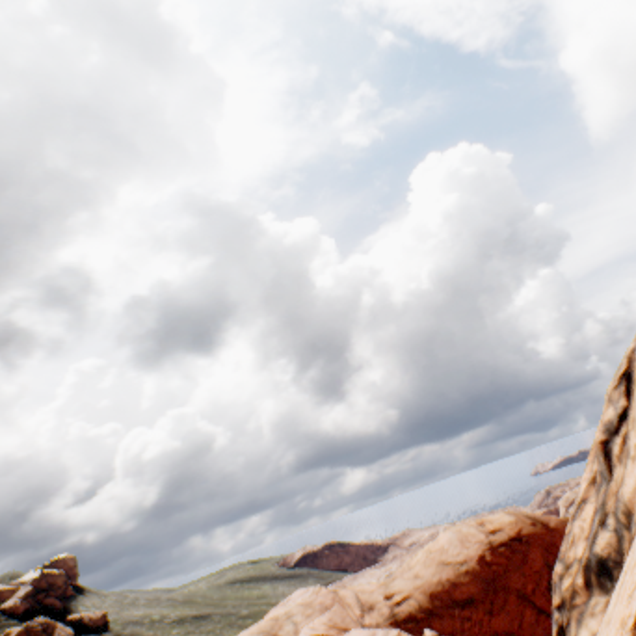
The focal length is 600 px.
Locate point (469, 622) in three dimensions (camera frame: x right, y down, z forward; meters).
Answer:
(6.28, 11.83, 25.32)

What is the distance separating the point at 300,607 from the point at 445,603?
675cm

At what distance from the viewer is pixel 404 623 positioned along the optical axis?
25651 millimetres

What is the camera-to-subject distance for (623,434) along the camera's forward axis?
19.1 meters

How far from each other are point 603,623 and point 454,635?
30.2 ft

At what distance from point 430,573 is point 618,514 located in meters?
11.1

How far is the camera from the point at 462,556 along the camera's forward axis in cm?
2729

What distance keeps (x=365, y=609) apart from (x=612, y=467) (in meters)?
13.6

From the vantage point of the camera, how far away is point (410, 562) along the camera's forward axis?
2902cm

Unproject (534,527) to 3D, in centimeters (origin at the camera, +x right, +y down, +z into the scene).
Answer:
(999, 928, 2764)

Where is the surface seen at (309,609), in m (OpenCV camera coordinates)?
(0.00, 12.33, 28.77)

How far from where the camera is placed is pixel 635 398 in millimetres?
18479

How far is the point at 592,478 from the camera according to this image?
21.2 metres

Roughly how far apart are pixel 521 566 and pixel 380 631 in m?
11.7

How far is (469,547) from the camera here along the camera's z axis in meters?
27.6

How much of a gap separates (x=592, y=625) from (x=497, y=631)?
23.9 ft

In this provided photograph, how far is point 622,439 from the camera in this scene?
19.1 metres

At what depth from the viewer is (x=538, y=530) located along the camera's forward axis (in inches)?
1077
